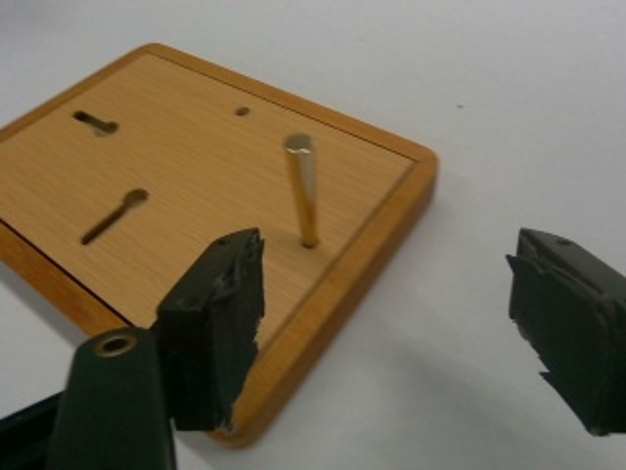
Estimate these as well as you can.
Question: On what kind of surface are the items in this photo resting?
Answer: They are resting on a plain white or pale grey surface.

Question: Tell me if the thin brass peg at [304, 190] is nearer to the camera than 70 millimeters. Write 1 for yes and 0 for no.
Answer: 0

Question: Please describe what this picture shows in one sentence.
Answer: The picture shows a wooden board with a raised border, several holes and slots, and an upright brass-coloured peg, viewed between the dark, worn jaws of a gripper.

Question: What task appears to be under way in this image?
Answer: A gripper with open jaws appears to be involved in inserting a metal peg into a hole or removing it.

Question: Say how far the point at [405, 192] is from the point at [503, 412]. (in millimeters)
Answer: 78 millimeters

